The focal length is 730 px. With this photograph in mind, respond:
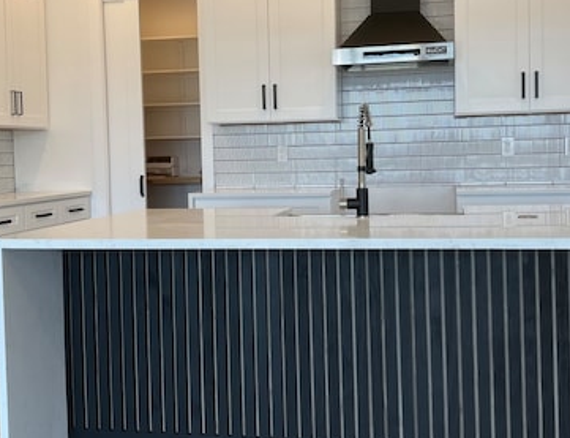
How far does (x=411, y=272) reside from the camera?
2.47m

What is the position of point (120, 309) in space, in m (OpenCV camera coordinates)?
(-0.60, 0.33, 2.71)

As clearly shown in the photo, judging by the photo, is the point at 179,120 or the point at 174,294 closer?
the point at 174,294

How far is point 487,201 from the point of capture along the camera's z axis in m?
4.45

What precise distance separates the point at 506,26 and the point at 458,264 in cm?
256

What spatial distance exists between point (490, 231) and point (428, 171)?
2871 mm

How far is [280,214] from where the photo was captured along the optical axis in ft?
9.68

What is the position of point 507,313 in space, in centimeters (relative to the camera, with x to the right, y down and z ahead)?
(73, 31, 242)

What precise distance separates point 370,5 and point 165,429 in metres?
3.17

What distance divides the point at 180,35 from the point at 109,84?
137cm

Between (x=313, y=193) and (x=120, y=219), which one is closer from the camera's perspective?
(x=120, y=219)

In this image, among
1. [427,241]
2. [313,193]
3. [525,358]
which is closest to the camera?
[427,241]

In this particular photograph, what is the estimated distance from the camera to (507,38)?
4.46m

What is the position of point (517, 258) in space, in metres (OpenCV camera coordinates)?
(0.76, 0.13, 2.39)

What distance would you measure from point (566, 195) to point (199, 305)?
257 centimetres

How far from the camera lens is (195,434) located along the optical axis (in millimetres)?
2705

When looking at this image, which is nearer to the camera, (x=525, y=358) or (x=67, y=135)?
(x=525, y=358)

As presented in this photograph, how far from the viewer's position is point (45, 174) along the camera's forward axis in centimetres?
548

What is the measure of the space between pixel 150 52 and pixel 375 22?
2.82 m

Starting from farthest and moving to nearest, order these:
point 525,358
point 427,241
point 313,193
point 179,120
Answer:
point 179,120 → point 313,193 → point 525,358 → point 427,241

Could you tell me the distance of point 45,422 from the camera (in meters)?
2.65

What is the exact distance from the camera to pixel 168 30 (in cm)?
668

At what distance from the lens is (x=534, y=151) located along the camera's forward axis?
482cm
